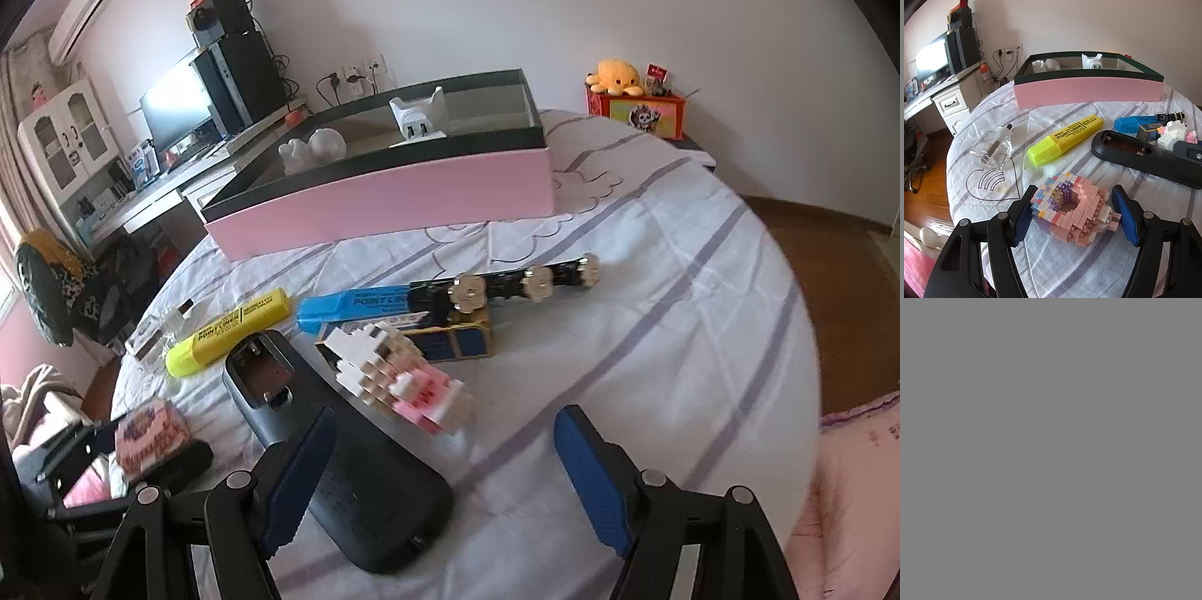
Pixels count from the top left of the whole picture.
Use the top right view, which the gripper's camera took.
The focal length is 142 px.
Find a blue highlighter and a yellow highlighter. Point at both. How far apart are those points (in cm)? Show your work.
Blue highlighter: pixel (1132, 122), depth ≈ 17.1 cm
Yellow highlighter: pixel (1066, 139), depth ≈ 15.0 cm
Gap across the image ≈ 8.8 cm
Depth gap = 17.1 - 15.0 = 2.1 cm
Distance = √(gap across the image² + depth gap²) = √(8.8² + 2.1²) = 9.0 cm
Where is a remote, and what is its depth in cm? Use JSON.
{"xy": [1146, 158], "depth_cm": 13.1}
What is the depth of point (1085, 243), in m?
0.07
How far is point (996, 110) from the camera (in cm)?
21.6
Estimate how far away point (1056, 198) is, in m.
0.09
